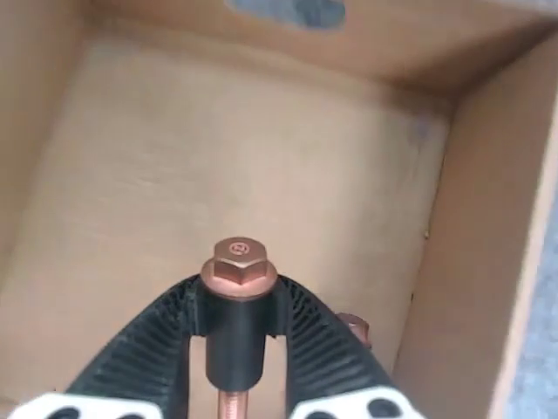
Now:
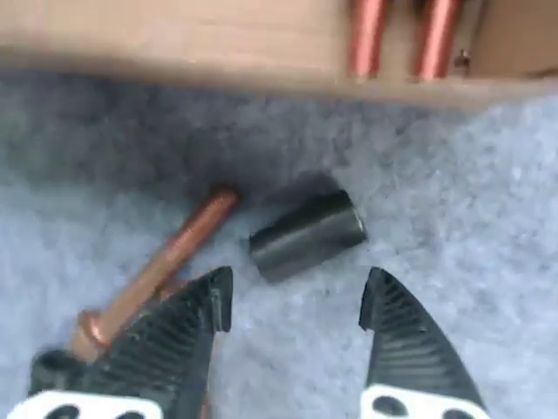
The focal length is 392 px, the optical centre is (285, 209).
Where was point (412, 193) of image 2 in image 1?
out of view
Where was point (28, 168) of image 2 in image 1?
out of view
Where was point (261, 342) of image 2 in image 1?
out of view
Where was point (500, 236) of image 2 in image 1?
out of view
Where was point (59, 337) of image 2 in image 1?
out of view
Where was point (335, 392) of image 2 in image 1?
out of view
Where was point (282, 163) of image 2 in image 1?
out of view
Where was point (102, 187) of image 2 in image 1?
out of view
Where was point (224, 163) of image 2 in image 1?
out of view
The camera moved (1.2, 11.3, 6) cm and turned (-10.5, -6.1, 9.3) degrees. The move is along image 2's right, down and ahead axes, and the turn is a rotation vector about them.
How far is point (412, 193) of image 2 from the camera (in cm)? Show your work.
Match in image 1: out of view, so can't triangulate
Estimated depth: about 12.8 cm
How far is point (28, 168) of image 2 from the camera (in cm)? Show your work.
Match in image 1: out of view, so can't triangulate
Estimated depth: about 14.3 cm
